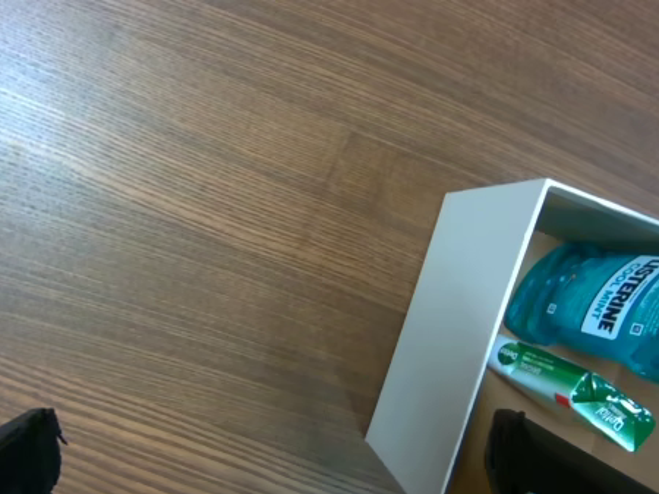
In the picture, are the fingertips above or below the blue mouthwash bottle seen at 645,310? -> Below.
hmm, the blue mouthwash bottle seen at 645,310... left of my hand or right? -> right
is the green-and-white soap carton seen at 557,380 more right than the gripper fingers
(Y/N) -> Y.
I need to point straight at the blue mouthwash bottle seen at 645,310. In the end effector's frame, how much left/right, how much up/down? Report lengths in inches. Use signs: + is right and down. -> [7.4, 2.1]
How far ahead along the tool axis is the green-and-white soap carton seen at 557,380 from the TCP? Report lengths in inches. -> 5.6
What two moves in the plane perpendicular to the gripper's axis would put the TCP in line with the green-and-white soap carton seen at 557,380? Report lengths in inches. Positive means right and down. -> [6.3, 4.1]
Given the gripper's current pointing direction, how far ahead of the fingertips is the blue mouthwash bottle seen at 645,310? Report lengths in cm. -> 13.5
